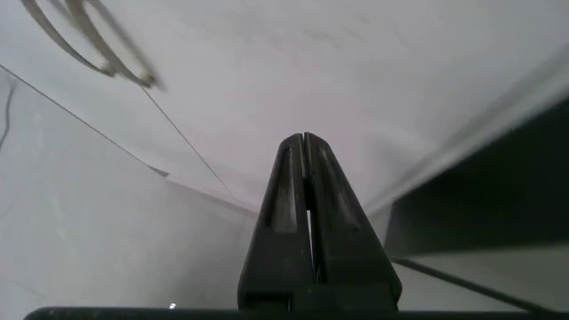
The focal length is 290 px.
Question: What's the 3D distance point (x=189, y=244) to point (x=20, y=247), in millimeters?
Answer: 578 millimeters

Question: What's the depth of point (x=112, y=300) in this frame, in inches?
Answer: 35.3 inches

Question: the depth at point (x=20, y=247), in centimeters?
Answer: 96.3 centimeters

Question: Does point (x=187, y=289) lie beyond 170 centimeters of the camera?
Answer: no

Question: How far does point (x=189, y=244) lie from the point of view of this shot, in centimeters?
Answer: 93.1 centimeters

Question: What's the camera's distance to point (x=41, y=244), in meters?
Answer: 0.962 meters

